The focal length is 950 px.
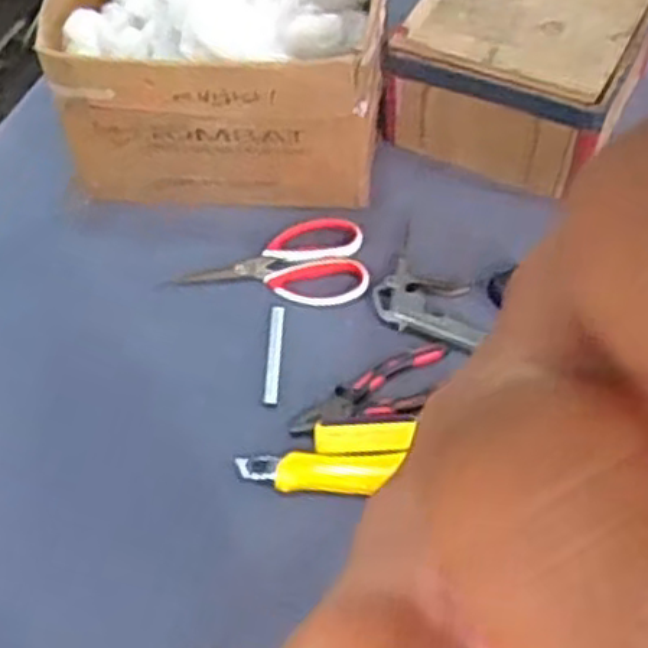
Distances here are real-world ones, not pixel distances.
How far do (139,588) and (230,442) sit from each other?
5.57 inches

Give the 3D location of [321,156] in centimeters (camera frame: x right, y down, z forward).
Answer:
(-0.3, -15.6, 88.2)

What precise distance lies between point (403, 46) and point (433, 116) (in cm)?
8.3

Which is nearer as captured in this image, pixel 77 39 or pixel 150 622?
pixel 150 622

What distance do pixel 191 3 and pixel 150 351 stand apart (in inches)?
12.54

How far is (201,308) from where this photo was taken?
89.2 centimetres

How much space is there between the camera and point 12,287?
34.37 inches

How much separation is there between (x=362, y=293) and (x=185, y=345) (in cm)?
17.1

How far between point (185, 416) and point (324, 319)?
0.155 meters

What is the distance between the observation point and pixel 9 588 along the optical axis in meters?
0.789

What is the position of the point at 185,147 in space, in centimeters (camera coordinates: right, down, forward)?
(-13.2, -16.7, 89.3)

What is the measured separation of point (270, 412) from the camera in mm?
815

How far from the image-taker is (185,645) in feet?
2.603

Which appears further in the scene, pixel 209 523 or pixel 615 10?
pixel 615 10

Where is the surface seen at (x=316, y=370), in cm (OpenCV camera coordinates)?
(-0.7, 4.1, 85.0)

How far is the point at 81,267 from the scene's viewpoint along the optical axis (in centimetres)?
89.9

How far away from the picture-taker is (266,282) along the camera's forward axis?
2.961ft

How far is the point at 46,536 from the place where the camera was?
2.617ft

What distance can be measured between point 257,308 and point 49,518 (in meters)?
0.259

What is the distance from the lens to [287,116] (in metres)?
0.834

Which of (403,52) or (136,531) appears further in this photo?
(403,52)
